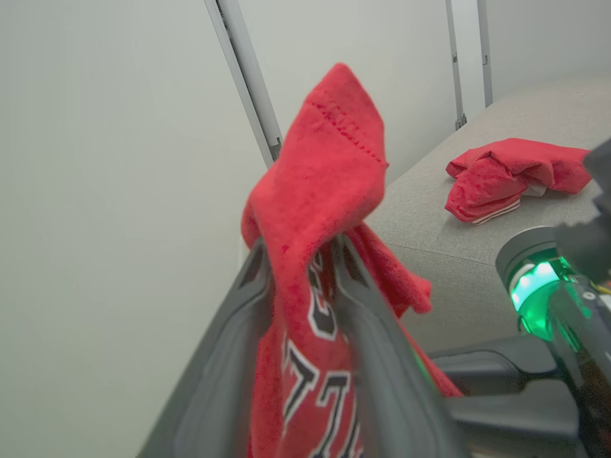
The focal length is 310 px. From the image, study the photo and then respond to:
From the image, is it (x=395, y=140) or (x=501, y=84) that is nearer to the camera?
(x=395, y=140)

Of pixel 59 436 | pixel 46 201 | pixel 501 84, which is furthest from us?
pixel 501 84

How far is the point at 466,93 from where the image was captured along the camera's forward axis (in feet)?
4.573

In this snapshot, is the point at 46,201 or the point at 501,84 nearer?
the point at 46,201

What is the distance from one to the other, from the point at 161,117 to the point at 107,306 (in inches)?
13.95

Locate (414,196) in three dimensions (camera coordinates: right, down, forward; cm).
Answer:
(20.7, -6.2, 58.3)

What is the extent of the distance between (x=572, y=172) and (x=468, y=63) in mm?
1187

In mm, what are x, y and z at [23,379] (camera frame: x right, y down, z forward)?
(-445, 239, 483)

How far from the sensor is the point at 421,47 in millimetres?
1138

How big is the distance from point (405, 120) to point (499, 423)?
1190mm

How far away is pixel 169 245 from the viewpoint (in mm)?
616

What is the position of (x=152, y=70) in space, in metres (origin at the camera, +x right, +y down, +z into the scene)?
(-0.274, -0.285, 0.546)

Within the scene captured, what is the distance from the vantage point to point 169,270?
62.3 cm

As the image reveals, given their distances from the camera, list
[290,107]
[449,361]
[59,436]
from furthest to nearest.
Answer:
[290,107] > [59,436] > [449,361]

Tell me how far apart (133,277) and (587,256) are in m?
0.642

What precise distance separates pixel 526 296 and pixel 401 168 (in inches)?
43.08

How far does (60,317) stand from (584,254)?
65.5 cm

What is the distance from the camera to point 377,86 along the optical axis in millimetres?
994

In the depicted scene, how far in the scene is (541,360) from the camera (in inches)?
4.22

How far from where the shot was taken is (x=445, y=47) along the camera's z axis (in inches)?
50.29

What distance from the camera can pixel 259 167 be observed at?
734 mm

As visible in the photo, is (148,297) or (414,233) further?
(148,297)

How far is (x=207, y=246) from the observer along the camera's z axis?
67.2cm
